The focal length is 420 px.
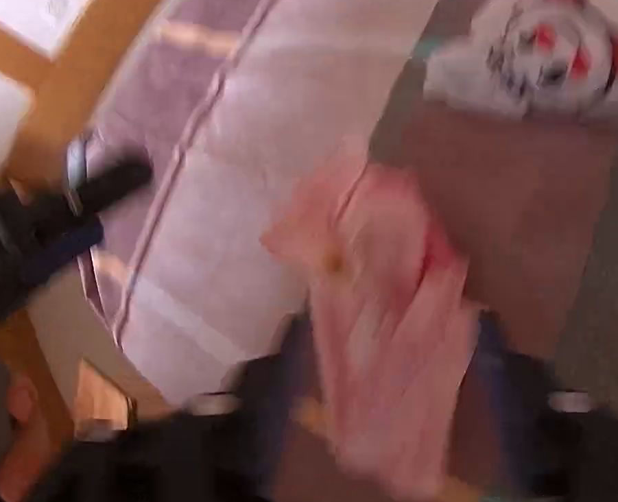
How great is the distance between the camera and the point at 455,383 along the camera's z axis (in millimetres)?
150

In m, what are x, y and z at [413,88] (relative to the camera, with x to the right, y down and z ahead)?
(0.054, -0.087, 0.208)

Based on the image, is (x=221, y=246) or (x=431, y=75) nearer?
(x=431, y=75)

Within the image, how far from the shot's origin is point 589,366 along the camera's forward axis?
0.450 ft

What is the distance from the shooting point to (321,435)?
19.8 cm

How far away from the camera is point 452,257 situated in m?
0.161

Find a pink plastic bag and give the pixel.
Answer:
(381, 293)

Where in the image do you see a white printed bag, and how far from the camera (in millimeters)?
(573, 53), 131 millimeters

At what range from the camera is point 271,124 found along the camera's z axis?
0.259 metres

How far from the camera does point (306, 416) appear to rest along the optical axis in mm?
204

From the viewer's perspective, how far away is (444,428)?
0.490 ft

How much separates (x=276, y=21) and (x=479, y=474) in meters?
0.315

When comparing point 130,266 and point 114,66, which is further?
point 114,66

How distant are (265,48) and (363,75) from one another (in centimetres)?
9.6

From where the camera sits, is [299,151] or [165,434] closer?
[165,434]

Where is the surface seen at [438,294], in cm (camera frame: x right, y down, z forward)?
(5.0, 1.7, 15.9)

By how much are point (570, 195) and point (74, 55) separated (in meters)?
0.415

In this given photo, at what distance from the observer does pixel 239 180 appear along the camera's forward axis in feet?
0.862

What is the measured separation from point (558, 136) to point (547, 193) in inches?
1.13
